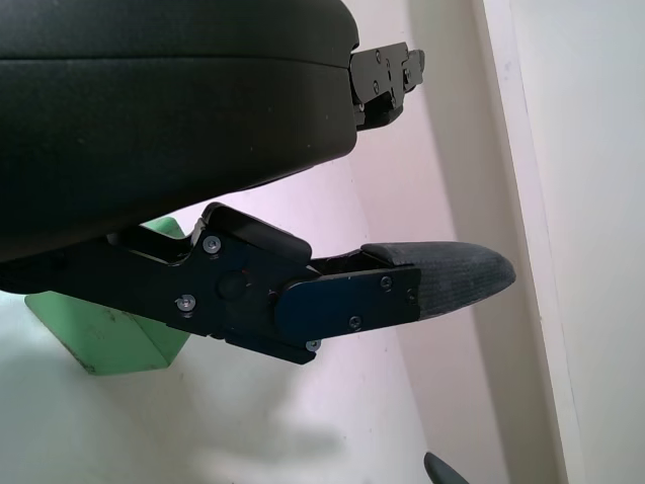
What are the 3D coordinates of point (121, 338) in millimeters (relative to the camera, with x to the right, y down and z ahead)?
(-75, 36, 147)

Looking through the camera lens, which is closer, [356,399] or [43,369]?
[43,369]

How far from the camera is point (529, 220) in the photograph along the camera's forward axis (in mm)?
469

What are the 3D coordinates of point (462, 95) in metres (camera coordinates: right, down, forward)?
(0.178, -0.186, 0.502)

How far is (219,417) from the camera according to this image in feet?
0.771

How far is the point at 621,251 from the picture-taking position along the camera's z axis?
492 mm

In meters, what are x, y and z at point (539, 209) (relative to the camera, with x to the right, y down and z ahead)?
(0.256, -0.039, 0.467)

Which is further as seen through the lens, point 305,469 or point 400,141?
point 400,141

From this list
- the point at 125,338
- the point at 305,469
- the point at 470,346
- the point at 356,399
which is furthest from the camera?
the point at 470,346

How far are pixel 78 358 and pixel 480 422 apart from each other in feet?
2.033

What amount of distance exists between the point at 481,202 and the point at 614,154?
6.18 inches

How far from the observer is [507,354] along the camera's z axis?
0.575 metres

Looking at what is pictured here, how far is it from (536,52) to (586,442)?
1.765 ft

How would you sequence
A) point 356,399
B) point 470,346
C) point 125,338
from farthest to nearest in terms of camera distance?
point 470,346, point 356,399, point 125,338

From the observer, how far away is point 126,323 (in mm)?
141

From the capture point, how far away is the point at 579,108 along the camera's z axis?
46.5 cm

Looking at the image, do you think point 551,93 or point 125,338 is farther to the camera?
point 551,93

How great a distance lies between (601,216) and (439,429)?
400 mm

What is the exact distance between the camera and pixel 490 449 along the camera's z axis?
62.6 centimetres

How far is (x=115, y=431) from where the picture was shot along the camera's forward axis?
0.174 metres

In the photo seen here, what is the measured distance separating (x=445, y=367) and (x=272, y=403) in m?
0.398

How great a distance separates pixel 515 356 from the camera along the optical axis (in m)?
0.573

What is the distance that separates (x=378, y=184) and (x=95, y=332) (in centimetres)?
46.5
